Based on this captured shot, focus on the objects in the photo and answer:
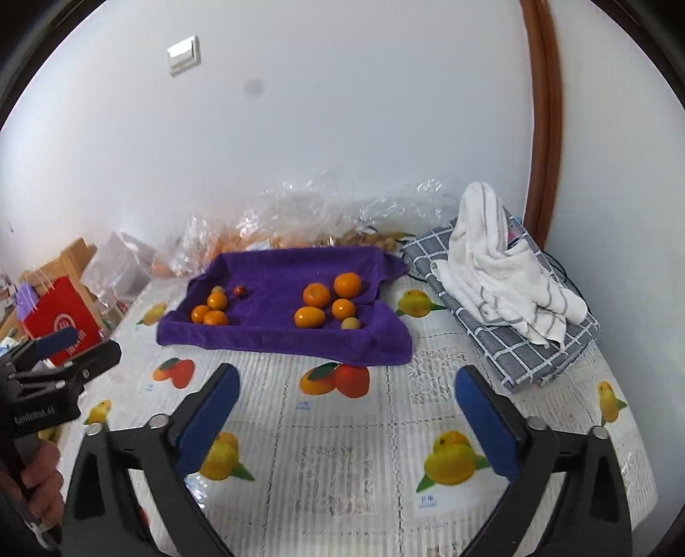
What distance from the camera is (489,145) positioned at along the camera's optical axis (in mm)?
455

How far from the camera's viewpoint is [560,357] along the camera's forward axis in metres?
0.249

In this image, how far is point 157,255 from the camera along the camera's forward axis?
50.1cm

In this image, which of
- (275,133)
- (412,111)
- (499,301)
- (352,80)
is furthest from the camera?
(275,133)

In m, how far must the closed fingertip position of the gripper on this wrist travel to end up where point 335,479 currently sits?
0.163

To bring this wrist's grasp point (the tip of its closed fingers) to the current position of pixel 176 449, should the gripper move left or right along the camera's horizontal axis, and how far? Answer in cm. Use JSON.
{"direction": "left", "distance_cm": 5.3}

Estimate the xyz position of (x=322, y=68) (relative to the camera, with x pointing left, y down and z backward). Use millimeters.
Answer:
(51, -443, -382)

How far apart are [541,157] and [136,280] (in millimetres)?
1083

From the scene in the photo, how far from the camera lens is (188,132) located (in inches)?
17.80

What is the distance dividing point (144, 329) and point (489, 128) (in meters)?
0.820

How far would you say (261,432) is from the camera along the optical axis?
25.1 centimetres

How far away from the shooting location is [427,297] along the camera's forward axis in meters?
0.407

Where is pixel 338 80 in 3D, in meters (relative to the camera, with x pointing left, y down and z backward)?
(0.018, -0.418, -0.399)

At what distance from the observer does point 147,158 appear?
1.568 feet

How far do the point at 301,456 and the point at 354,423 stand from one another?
0.068 m

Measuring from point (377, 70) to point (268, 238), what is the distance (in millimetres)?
417

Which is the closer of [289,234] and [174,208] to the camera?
[289,234]

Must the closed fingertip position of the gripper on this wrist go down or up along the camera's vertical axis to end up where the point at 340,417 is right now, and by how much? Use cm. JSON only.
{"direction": "down", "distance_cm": 9.9}

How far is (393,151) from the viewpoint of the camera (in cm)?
48.9

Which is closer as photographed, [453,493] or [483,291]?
[453,493]

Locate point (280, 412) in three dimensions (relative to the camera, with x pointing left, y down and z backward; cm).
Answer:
(7.6, 13.8, -27.1)

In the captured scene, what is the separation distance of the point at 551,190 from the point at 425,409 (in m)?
0.561

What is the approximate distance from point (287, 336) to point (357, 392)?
0.112m

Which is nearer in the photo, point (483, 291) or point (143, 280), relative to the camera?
point (483, 291)

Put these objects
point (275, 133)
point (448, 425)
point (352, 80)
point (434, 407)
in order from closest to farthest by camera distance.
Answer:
point (448, 425) < point (434, 407) < point (352, 80) < point (275, 133)

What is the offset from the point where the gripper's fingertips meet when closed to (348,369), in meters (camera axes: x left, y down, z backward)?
(0.000, 0.059, -0.183)

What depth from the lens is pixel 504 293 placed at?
0.977 feet
